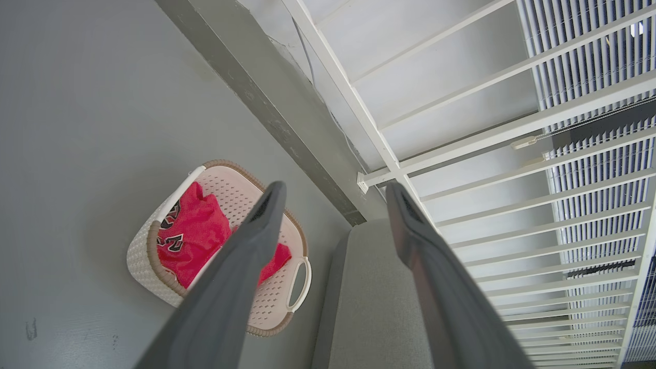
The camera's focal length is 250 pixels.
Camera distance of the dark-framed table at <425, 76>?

I can't find the dark-framed table in this picture.

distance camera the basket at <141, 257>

33.0 centimetres.

